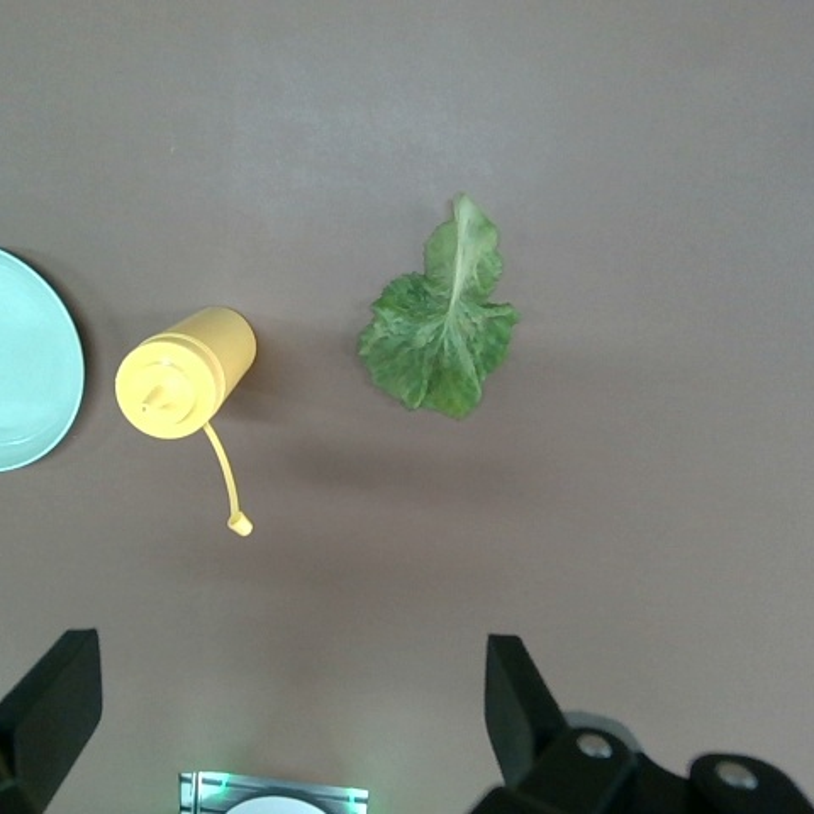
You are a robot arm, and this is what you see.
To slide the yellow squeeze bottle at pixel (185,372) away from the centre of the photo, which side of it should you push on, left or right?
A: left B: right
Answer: B
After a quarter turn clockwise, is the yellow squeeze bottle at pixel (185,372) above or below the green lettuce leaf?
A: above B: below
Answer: A
